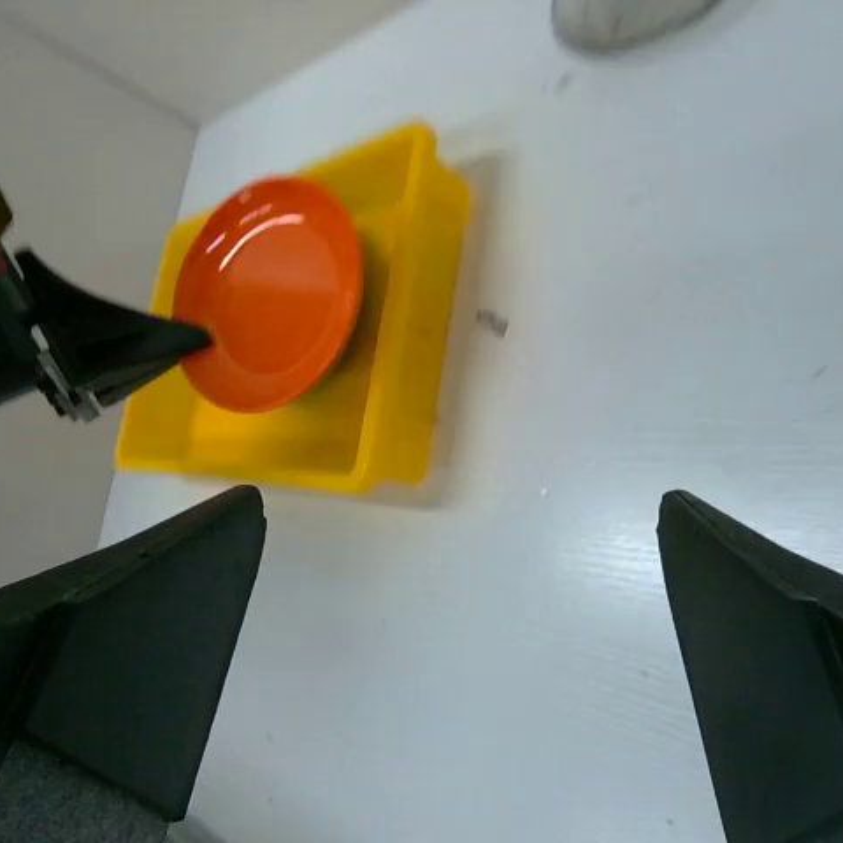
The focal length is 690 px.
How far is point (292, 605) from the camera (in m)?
0.512
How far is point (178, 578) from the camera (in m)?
0.109
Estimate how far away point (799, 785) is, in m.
0.082
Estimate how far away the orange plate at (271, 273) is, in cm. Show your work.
Physical size ≈ 15.3 cm
Edges: (214, 402), (321, 189)
Apparent size = sqrt((321 - 214)^2 + (402 - 189)^2) = 238 px
Distance from the camera = focal length * physical size / apparent size = 690 * 15.3 / 238 = 44.4 cm
